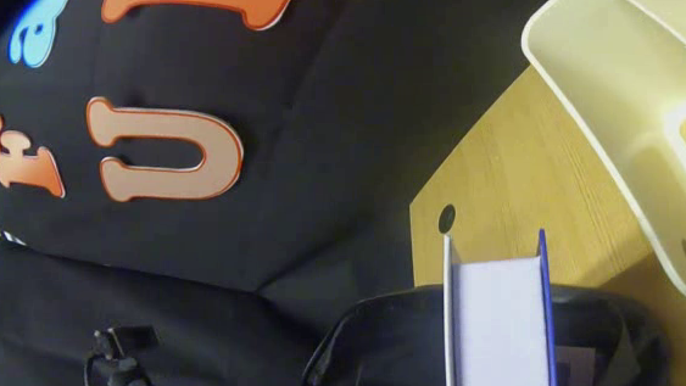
the spot at (269,223) distance to camera (centimetres): 79.7
the spot at (603,56) depth from viewpoint (centimetres): 25.7
far object the spot at (494,180) vs the spot at (222,244): spot at (222,244)
sensor-to-spot at (514,122) distance (centimetres): 56.4
proximity winner the spot at (263,339) vs the spot at (498,17): spot at (498,17)
the spot at (514,122) distance from the spot at (498,17) (centimetres): 18.8
real distance the spot at (263,339) to the spot at (603,56) (centimetres): 80.9
